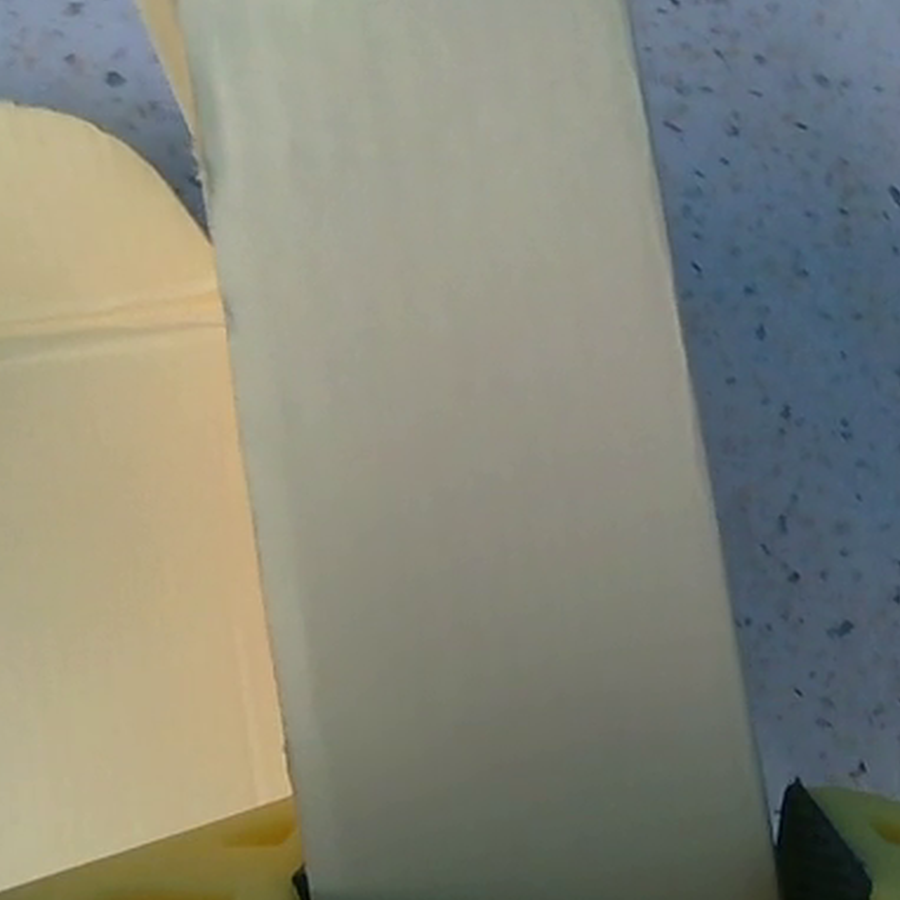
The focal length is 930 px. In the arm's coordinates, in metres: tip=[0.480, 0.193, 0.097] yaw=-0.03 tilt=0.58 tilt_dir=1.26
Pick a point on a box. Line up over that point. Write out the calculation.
Box: pixel (472, 434)
Spot straight below the gripper: (582, 832)
Offset right in the picture ≈ -0.013 m
Offset up in the picture ≈ 0.037 m
Picture right, in the arm's axes = (cos(yaw), sin(yaw)) = (cos(-0.03), sin(-0.03)) = (1.000, -0.030)
Picture up, in the arm's axes = (-sin(yaw), cos(yaw)) = (0.030, 1.000)
Move = offset right · picture right + offset up · picture up = -0.013 · (1.000, -0.030) + 0.037 · (0.030, 1.000) = (-0.012, 0.037) m
New position = tip + move = (0.480, 0.193) + (-0.012, 0.037) = (0.468, 0.230) m
Distance to move = √((-0.012)² + 0.037²) = 0.039 m
Already lined up (within 0.02 m)? 0.039 ≥ 0.02, so no
